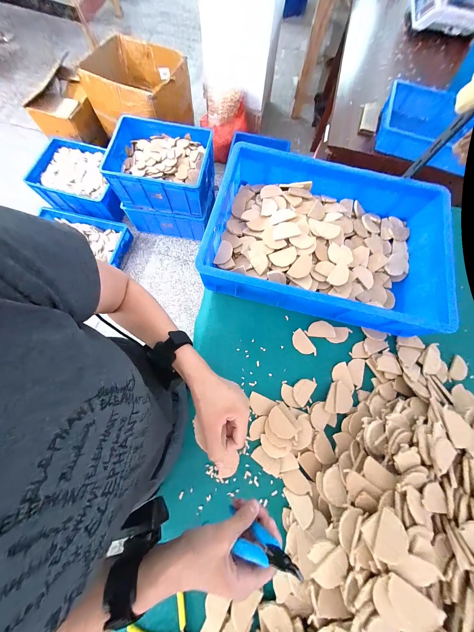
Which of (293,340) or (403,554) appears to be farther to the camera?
(293,340)

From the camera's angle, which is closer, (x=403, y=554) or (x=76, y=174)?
(x=403, y=554)

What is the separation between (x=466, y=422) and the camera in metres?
0.44

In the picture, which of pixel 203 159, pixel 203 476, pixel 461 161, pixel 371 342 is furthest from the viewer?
pixel 203 159

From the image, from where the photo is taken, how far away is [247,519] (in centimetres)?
24.7

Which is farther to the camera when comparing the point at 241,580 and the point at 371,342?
the point at 371,342

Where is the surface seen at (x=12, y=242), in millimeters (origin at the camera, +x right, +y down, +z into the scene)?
(-150, -49, 138)

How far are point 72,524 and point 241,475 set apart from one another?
39.4cm

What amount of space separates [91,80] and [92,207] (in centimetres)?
72.8

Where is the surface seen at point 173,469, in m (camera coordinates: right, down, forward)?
(-0.135, 0.328, 0.440)

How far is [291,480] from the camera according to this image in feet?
1.50

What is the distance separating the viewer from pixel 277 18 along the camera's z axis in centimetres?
166.2

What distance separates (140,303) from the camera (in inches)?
12.19

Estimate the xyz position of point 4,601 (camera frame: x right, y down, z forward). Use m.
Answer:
(-0.139, 0.170, 0.123)

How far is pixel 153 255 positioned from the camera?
1.42 m

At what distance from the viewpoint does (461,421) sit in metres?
0.44

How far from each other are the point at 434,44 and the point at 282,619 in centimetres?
214.3

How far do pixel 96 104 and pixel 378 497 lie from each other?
7.692 ft

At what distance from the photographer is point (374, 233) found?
24.24 inches

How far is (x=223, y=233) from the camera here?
0.58 m

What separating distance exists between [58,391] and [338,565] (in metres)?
0.53

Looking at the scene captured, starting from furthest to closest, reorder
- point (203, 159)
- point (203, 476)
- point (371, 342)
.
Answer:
1. point (203, 159)
2. point (371, 342)
3. point (203, 476)

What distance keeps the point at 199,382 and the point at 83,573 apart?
17.6 cm
